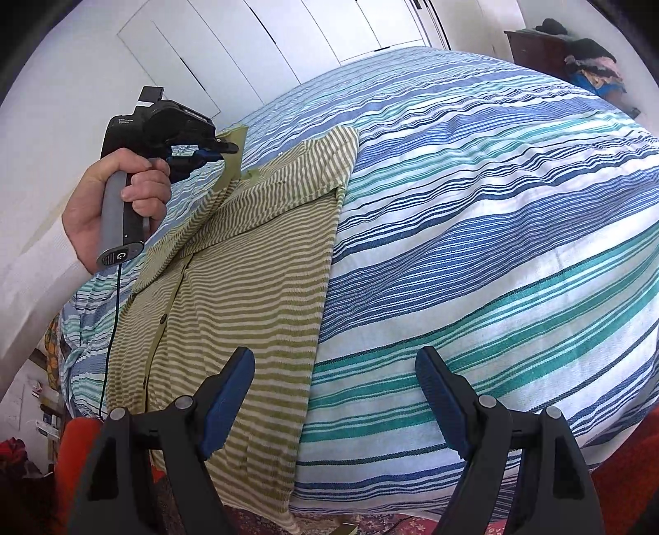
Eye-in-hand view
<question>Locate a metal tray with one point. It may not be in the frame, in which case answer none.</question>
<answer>none</answer>
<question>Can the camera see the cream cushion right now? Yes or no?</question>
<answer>No</answer>
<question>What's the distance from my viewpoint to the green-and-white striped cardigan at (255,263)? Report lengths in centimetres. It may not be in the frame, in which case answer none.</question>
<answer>Roughly 23.7cm.</answer>
